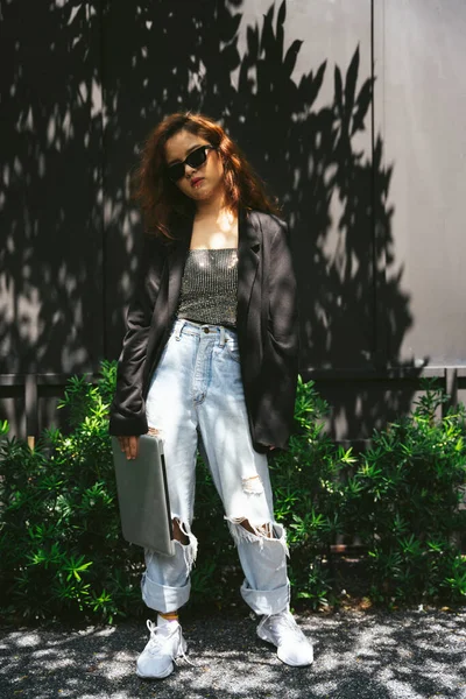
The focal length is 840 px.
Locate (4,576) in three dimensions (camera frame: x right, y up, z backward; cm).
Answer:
(-126, -125, -461)

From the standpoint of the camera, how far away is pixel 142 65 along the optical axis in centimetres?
564

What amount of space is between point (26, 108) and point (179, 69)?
42.1 inches

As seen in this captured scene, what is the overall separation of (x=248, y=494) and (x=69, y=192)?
2.83 m

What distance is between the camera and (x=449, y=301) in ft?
19.0

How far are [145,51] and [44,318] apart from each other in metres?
1.93

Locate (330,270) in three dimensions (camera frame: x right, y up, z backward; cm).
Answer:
(67, 54, -575)

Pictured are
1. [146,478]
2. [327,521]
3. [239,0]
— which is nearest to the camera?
[146,478]

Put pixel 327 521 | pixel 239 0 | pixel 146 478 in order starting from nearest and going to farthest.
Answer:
pixel 146 478 → pixel 327 521 → pixel 239 0

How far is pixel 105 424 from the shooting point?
15.5ft

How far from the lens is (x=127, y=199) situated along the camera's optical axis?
5.65 meters

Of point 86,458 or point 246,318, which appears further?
point 86,458

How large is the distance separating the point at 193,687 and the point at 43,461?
1676mm

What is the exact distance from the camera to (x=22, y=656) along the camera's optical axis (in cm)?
402

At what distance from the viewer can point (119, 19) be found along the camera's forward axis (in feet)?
18.5

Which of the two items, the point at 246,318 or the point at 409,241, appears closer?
the point at 246,318

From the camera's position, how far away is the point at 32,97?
561cm

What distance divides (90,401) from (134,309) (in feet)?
4.07

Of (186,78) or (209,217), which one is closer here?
(209,217)

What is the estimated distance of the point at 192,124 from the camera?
12.3ft

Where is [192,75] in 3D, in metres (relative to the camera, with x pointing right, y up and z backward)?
(-0.27, 1.86, -5.66)

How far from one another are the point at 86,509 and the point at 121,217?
2.13 meters

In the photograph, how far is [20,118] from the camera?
5.62 m
